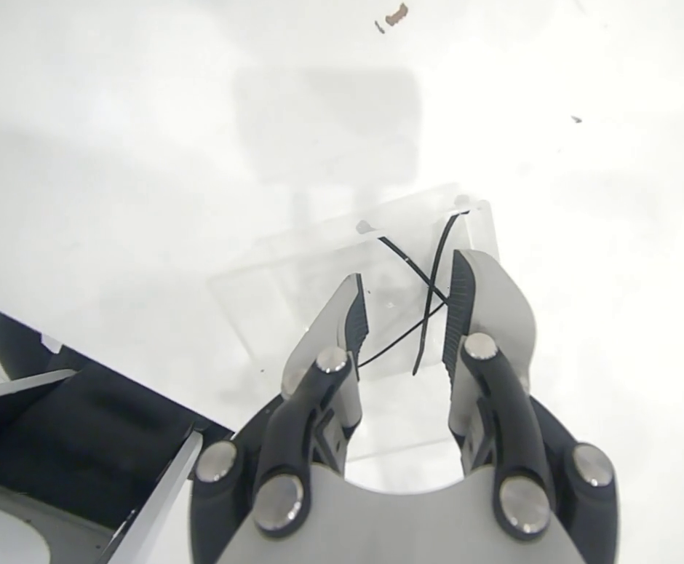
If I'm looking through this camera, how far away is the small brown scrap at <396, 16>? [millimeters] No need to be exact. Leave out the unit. 107
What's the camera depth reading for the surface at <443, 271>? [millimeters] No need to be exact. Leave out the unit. 138
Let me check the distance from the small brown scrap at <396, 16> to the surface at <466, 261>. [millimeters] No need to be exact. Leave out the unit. 88
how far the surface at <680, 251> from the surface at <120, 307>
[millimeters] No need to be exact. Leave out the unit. 257
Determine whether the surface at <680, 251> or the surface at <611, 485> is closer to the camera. surface at <611, 485>
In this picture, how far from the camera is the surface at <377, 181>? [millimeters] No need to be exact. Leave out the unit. 130
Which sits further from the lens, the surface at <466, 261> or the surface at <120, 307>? surface at <120, 307>
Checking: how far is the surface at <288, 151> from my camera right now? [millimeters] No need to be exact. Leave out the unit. 132
